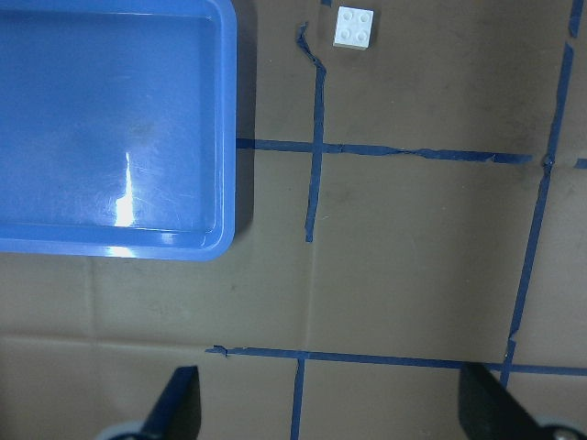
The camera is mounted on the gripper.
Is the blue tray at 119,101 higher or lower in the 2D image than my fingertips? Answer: higher
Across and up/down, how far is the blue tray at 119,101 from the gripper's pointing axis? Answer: left: 7.5 inches; up: 6.0 inches
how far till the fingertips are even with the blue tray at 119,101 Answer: 11.2 inches
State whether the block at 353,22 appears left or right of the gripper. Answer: right
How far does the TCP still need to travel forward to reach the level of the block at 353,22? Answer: 9.7 inches
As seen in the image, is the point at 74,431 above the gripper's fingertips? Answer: no
